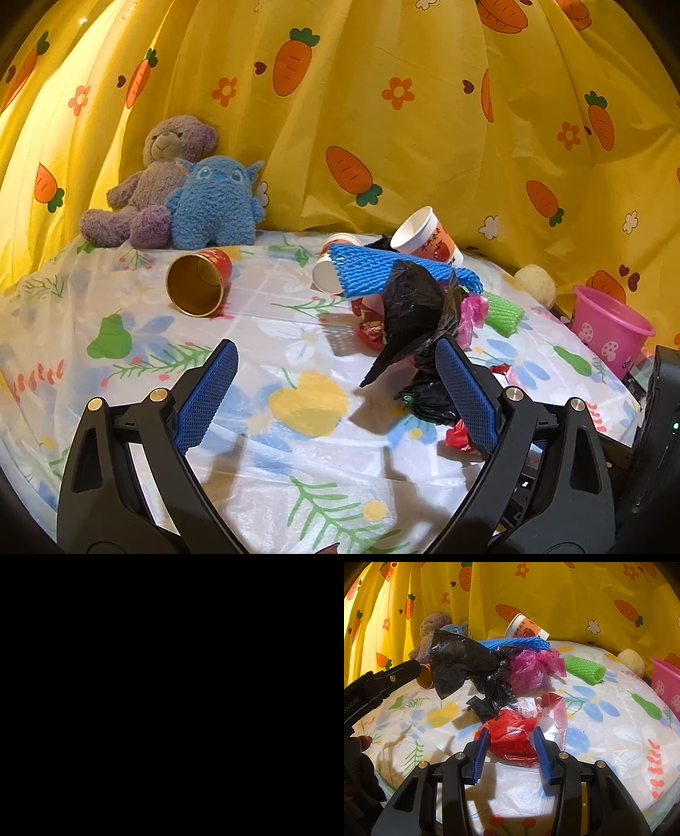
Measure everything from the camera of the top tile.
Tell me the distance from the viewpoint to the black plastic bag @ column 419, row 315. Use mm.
about 136 millimeters
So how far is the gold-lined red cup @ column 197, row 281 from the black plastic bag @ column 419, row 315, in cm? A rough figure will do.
about 26 centimeters
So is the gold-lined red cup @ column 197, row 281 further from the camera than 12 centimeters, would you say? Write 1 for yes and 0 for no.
1
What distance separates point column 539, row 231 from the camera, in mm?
about 581 millimeters
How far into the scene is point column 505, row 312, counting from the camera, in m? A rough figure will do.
about 0.31 meters
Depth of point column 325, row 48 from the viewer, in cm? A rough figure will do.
about 36 centimeters
